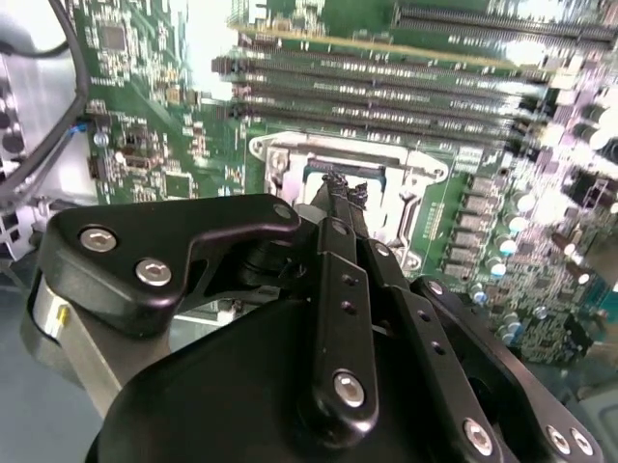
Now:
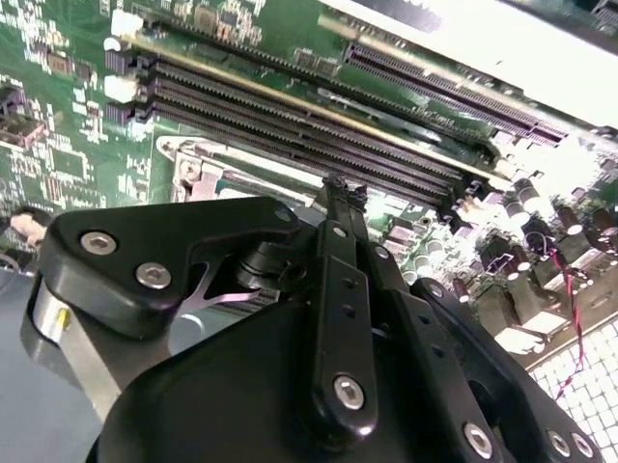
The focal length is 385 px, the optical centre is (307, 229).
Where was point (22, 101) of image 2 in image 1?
[145, 136]
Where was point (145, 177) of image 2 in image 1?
[240, 185]
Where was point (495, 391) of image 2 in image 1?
on the gripper
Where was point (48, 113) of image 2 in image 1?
[164, 142]
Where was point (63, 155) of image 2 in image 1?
[174, 180]
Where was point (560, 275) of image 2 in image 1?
out of view
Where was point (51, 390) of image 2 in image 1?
hidden
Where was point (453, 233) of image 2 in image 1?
[534, 162]
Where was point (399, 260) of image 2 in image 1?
[488, 224]
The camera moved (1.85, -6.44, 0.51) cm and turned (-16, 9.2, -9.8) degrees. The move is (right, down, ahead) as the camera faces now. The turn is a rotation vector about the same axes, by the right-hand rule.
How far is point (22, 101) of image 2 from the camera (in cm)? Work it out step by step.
Match in image 1: (145, 136)
Lens distortion: small
Corrected for the turn = (145, 136) rotated by (16, -9.2, 9.8) degrees = (71, -45)
Disparity in y = -45 - 101 = -146 px
Pixels from centre = -45 - 229 = -274 px
Depth = (focal length * move down - pixels from centre * move ahead) / disparity = (385 * (-6.44) - (-274) * 0.51) / (-146) = (-2479.4 - (-139.74)) / (-146) = -2339.66 / (-146) = 16.0 cm
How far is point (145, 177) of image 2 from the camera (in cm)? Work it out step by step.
Match in image 1: (240, 185)
Lens distortion: small
Corrected for the turn = (240, 185) rotated by (16, -9.2, 9.8) degrees = (185, 47)
Disparity in y = 47 - 177 = -130 px
Pixels from centre = 47 - 229 = -182 px
Depth = (focal length * move down - pixels from centre * move ahead) / disparity = (385 * (-6.44) - (-182) * 0.51) / (-130) = (-2479.4 - (-92.82)) / (-130) = -2386.58 / (-130) = 18.4 cm
